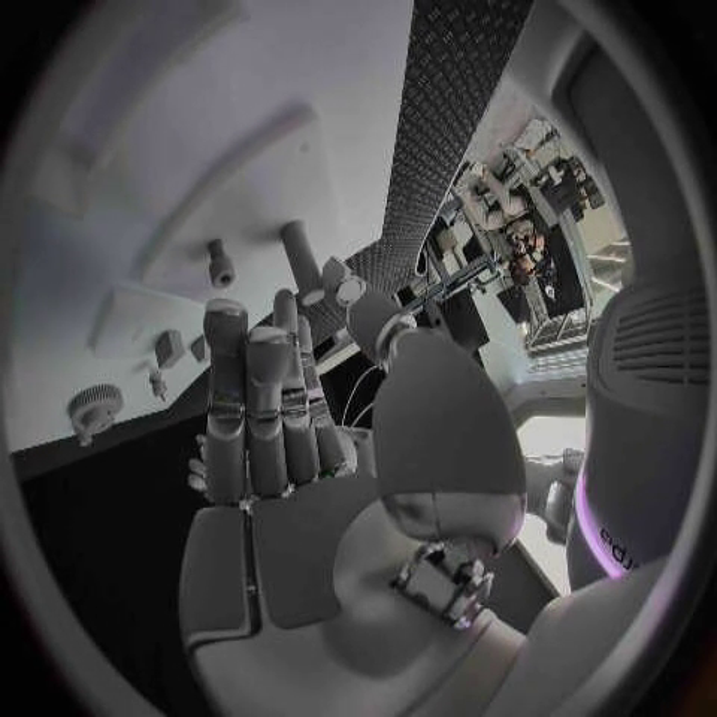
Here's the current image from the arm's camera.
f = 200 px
Along the camera's depth axis, how much farther is pixel 528,318 than pixel 432,190?
A: 3.081 metres
B: 1.924 metres
B
Estimate, in the real 3D scene, the distance from pixel 432,190 to pixel 528,318.
A: 3.003 metres
B: 1.498 metres
A
the depth at pixel 481,184?
A: 1.713 metres
B: 0.927 metres
C: 3.164 metres
D: 5.844 metres
A
If you measured from the camera, how much farther would pixel 436,242 be than pixel 435,147?
A: 0.927 metres
B: 0.197 metres
C: 0.428 metres
A
Depth to pixel 266,296, please.
A: 0.260 metres
B: 0.183 metres
B
Is pixel 326,191 less than 0.057 metres from the camera?
A: Yes
B: No
B
